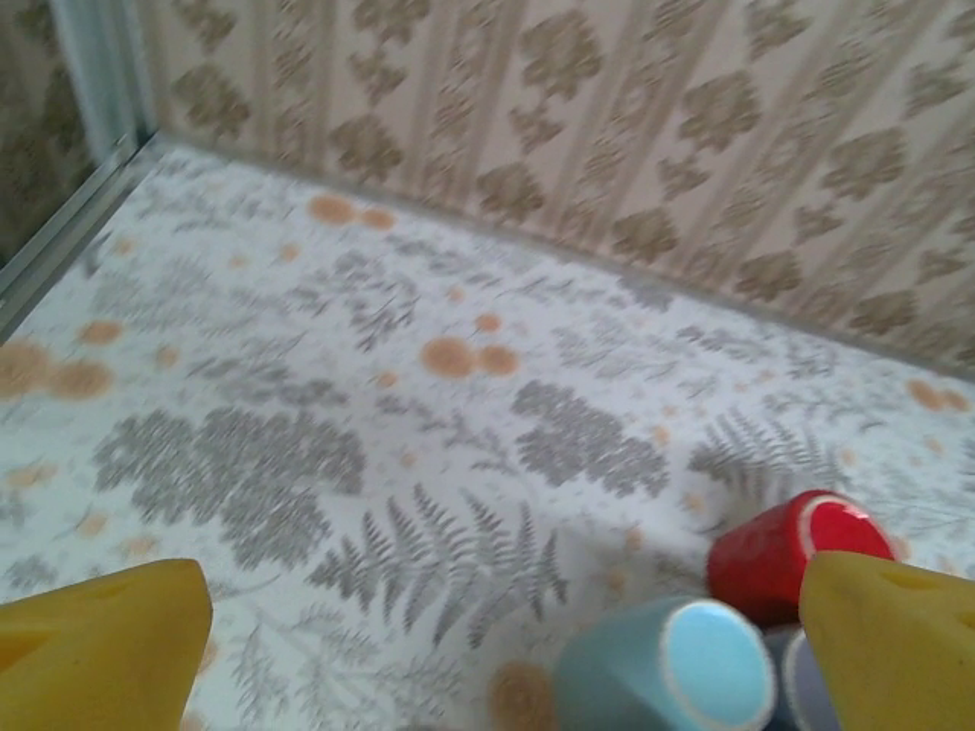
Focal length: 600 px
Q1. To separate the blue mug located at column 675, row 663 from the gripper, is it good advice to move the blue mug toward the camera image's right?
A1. Yes

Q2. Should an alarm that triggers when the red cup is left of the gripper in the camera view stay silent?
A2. Yes

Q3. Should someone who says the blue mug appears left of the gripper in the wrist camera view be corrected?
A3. Yes

